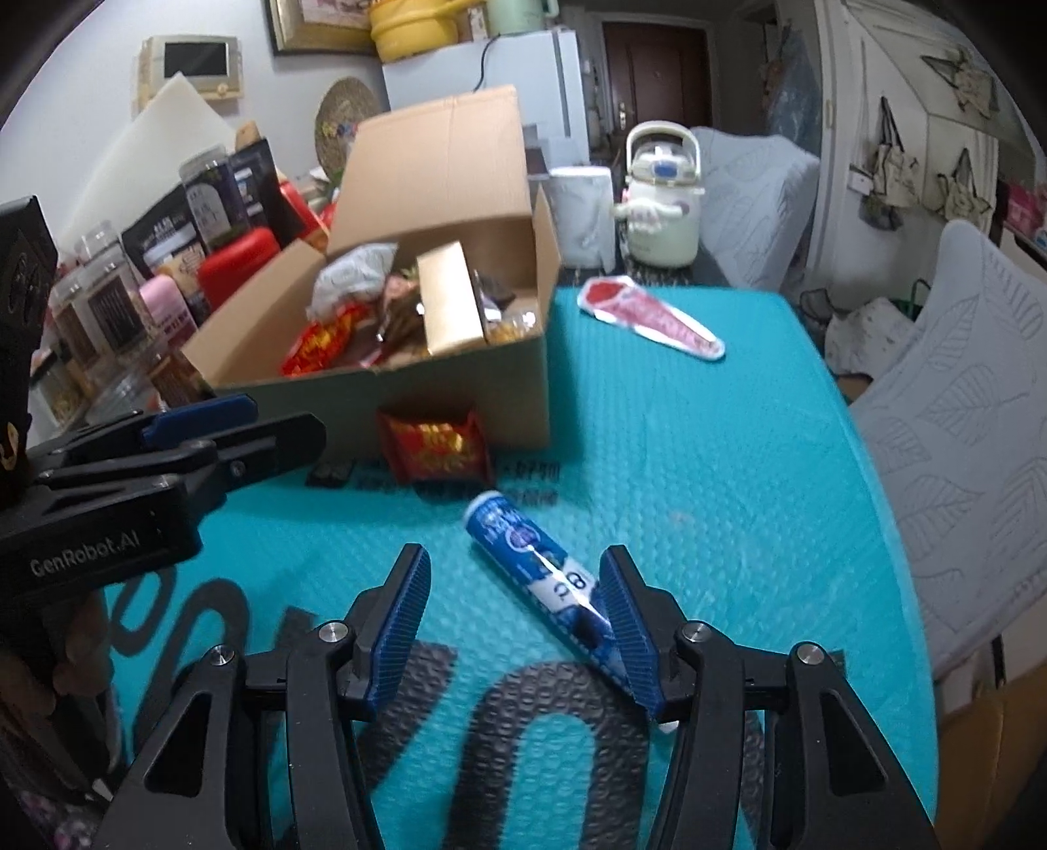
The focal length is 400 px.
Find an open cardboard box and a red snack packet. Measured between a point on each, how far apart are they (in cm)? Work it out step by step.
Open cardboard box: pixel (459, 386), depth ≈ 21.6 cm
Red snack packet: pixel (436, 444), depth ≈ 22.0 cm
Gap in the image plane ≈ 3.5 cm
Depth gap = 22.0 − 21.6 = 0.4 cm
Distance = √(gap in the image plane² + depth gap²) = √(3.5² + 0.4²) = 3.5 cm
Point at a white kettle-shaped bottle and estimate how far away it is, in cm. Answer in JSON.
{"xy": [661, 196], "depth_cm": 38.0}
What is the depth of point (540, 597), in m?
0.169
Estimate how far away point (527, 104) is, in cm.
72.5
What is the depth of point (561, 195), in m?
0.416
